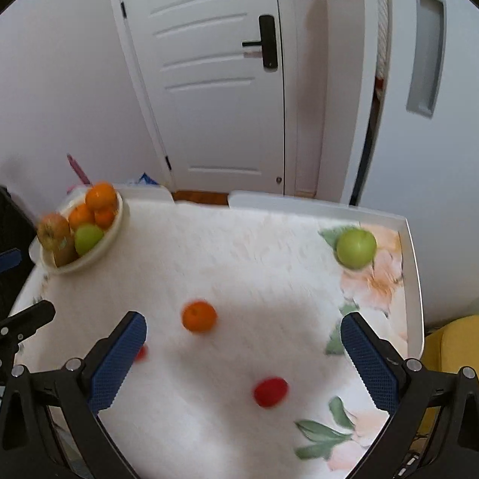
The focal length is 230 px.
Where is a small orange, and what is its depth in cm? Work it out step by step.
Position in the image: (200, 315)
Edge pixels: (181, 316), (217, 316)
Size in the image = 217 - 181 = 36 px
Physical size ≈ 3.8 cm
Depth = focal length * physical size / size in the image = 230 * 3.8 / 36 = 24.3 cm
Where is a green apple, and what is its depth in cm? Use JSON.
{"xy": [357, 246], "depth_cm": 24.7}
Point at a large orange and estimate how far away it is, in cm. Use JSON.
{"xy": [101, 196], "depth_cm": 33.7}
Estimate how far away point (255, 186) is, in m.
1.395
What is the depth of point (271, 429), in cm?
17.6
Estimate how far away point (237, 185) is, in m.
1.426
